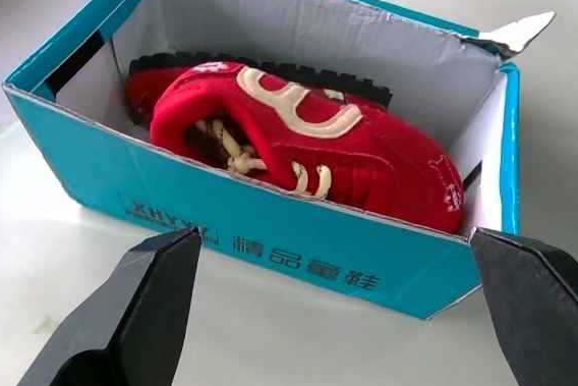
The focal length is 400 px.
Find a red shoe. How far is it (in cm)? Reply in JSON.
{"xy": [350, 154], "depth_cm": 17.6}
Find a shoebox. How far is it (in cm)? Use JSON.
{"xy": [452, 79], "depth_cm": 22.3}
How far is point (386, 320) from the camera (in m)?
0.202
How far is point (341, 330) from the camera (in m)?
0.195
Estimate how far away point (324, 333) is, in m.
0.193
